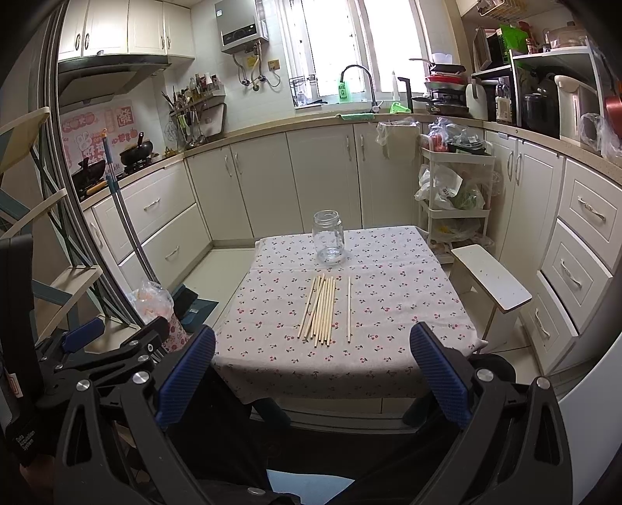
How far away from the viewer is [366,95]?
148.3cm

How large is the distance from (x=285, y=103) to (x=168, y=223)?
48.60 inches

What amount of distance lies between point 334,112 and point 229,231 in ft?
3.898

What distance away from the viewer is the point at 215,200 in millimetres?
1546

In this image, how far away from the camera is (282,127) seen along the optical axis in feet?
3.904

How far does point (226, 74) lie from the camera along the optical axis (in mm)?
1432

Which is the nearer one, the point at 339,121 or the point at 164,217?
the point at 339,121

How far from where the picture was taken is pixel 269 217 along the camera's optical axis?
154.7cm

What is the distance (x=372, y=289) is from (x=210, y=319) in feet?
3.083

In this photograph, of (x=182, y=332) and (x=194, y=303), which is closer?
(x=182, y=332)

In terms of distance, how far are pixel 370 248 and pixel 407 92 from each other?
52.60 inches

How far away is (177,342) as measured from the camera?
85.3 centimetres

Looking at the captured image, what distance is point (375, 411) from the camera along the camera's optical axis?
65.6 centimetres

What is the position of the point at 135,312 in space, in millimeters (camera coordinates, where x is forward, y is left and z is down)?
(583, 552, 164)

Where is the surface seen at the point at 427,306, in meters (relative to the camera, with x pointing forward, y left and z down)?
(0.452, -0.238, 0.096)

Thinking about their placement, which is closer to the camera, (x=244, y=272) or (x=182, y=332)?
(x=182, y=332)

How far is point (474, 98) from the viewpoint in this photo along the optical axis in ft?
2.963

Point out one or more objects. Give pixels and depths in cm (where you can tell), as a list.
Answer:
- worktop [408,295]: 49.3 cm
- glass jar [328,243]
- chopsticks [324,309]: 50.4 cm
